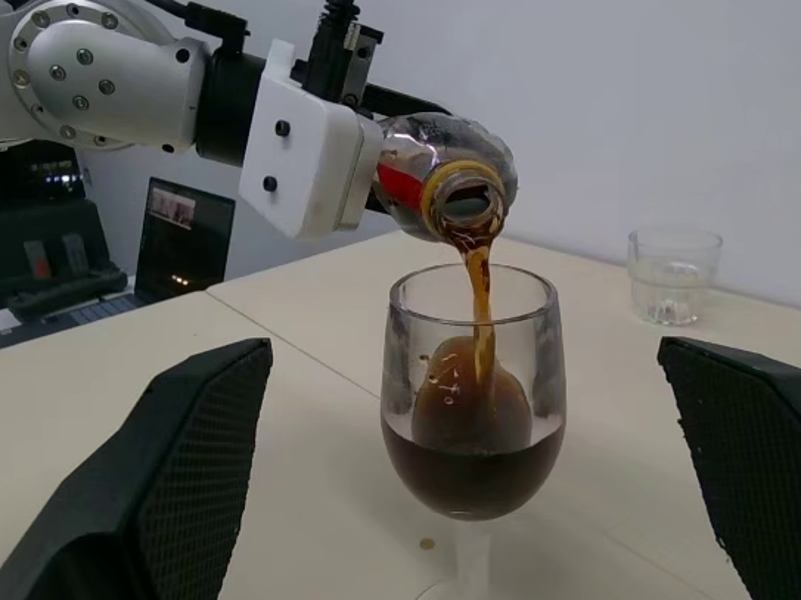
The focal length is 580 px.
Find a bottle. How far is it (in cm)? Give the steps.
Location: (446, 176)
Edges: (445, 115), (445, 241)
Size in the image = 241 − 115 = 126 px
Actual size ≈ 4.6 cm
Distance from the camera = focal length × actual size / size in the image = 580 × 4.6 / 126 = 21.2 cm
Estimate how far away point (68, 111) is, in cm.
21.7
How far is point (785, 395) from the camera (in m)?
0.071
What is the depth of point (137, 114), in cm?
22.2
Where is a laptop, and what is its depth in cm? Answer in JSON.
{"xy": [186, 223], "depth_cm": 95.2}
